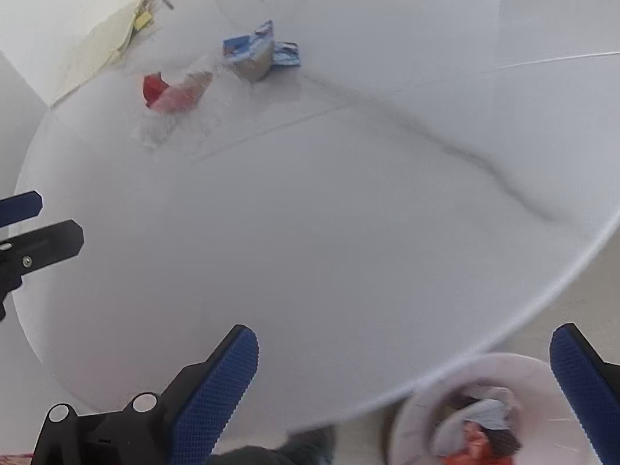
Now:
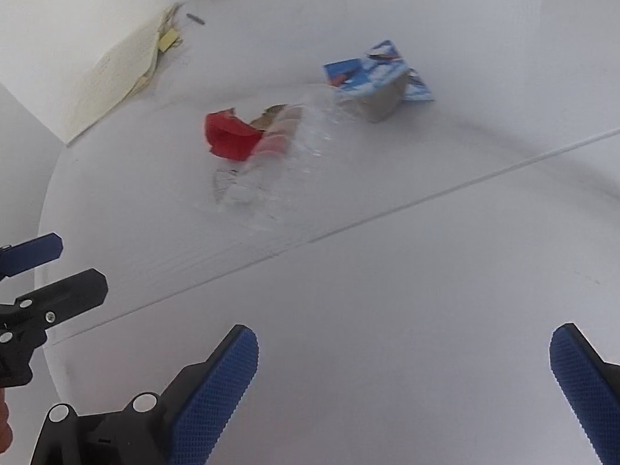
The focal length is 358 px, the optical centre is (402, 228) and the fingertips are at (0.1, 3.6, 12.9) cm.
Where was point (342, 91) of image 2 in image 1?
[226, 59]
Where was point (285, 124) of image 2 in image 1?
[196, 85]
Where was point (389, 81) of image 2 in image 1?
[261, 51]
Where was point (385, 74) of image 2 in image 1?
[259, 45]
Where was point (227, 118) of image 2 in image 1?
[156, 80]
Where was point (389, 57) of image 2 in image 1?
[265, 33]
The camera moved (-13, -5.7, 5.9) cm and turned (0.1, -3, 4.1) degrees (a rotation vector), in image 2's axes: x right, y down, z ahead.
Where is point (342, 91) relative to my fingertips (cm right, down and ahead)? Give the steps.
Match in image 1: (226, 59)
Lens distortion: too large to triangulate
Depth by eye ≈ 25.9 cm
Right of the camera ≈ -4.6 cm
Down from the camera ≈ -10.5 cm
Offset = (right, down, depth) − fingertips = (-4.6, -10.5, 25.9) − (0.1, 3.6, 12.9) = (-4.7, -14.1, 13.0) cm
Between the fingers? no
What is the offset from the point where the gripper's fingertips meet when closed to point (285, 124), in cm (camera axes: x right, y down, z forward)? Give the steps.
Match in image 1: (196, 85)
Lens distortion: too large to triangulate
Depth by eye ≈ 30.2 cm
Right of the camera ≈ -10.7 cm
Down from the camera ≈ -9.4 cm
Offset = (right, down, depth) − fingertips = (-10.7, -9.4, 30.2) − (0.1, 3.6, 12.9) = (-10.8, -13.0, 17.3) cm
Between the fingers? no
